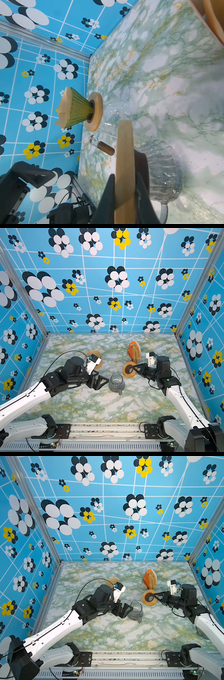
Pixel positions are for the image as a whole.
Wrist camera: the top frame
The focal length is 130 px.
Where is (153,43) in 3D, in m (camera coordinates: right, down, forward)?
(0.115, -0.177, 0.330)

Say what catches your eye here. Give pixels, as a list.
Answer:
- dark collar (143, 168)
- glass pitcher (162, 168)

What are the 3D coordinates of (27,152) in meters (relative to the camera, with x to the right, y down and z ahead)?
(-0.447, 0.201, 0.714)

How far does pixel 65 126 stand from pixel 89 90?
0.496m

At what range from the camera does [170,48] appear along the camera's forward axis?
281 mm

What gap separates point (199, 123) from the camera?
20.8 cm

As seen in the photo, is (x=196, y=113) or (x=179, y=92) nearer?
(x=196, y=113)

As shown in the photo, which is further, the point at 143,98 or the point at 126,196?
the point at 143,98

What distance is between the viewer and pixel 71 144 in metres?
0.828

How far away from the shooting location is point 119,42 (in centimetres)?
50.2

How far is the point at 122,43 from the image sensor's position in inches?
18.83

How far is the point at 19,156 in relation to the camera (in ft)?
2.293

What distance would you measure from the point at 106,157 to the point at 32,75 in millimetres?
612

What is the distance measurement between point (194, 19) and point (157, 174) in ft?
0.954

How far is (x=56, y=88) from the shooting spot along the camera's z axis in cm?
80.2

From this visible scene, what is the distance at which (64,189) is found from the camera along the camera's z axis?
0.797 meters

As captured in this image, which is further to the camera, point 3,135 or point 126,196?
point 3,135

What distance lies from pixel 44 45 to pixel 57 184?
77.9 centimetres
